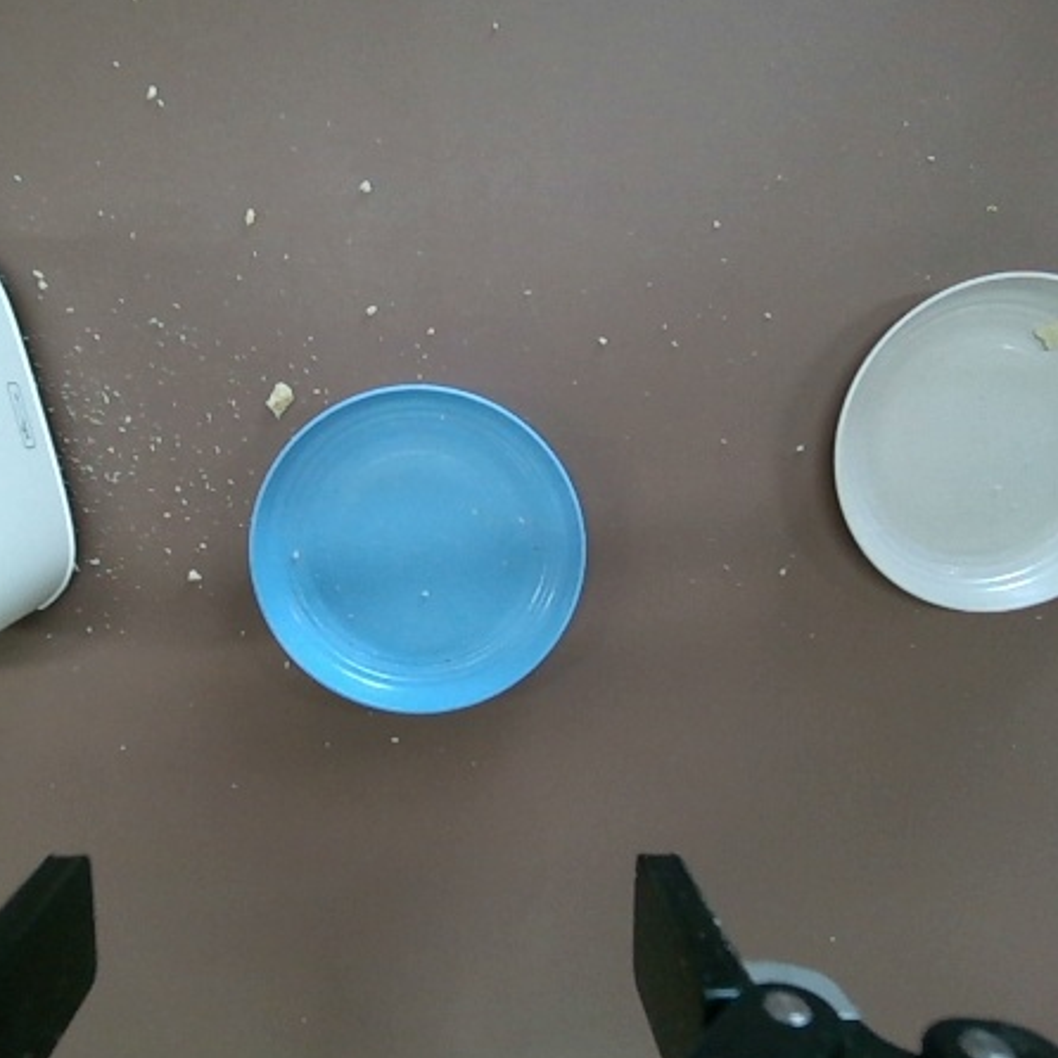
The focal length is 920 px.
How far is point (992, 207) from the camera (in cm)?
52.4
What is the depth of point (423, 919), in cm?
61.0
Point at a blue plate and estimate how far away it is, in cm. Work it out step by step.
Position in the image: (413, 530)
Opposite edges: (250, 549), (584, 549)
Size in pixels = 584 - 250 = 334 px
Physical size ~ 19.7 cm
Depth = focal length * physical size / size in pixels = 920 * 19.7 / 334 = 54.3 cm
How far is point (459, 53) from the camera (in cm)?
51.0
